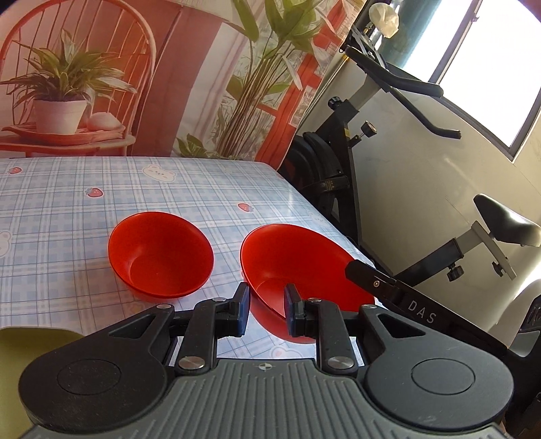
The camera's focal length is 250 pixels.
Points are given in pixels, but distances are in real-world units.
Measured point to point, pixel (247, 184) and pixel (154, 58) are 37.8 cm apart.
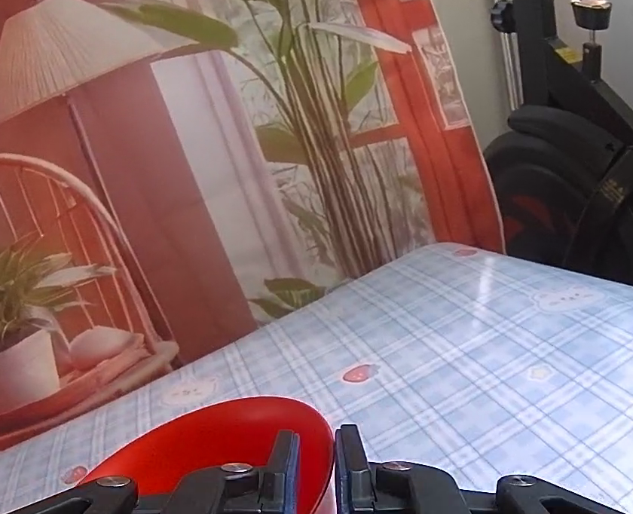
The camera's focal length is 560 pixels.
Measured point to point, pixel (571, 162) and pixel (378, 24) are 33.8 cm apart.
